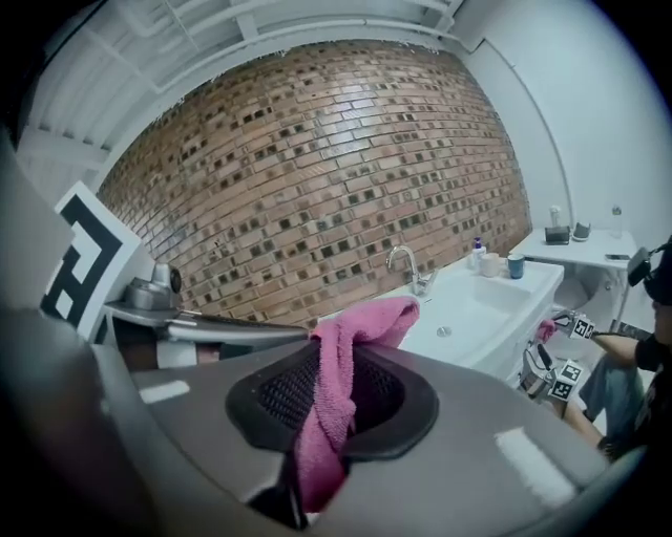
depth from camera for the cloth at pixel (339, 389)
Measure in cm.
Answer: 8.1 cm.
How far does the point at (394, 216) lie from the point of view of this shot, in cm?
Answer: 69.9 cm.
Could you estimate how far the point at (363, 186) is from the camera, in cm?
Answer: 66.6 cm.
How far does the point at (434, 288) lie from the point of view of this shot, in cm?
Answer: 68.9 cm.
Is the point at (284, 156) nearer to the point the photo was taken from than the point at (441, 270)?
Answer: Yes.
Tell me: the point at (380, 365) or the point at (336, 339), which is nearer the camera?
Answer: The point at (380, 365).
How far from the cloth at pixel (339, 389) is the point at (380, 365), in cm?
Answer: 3.5 cm.
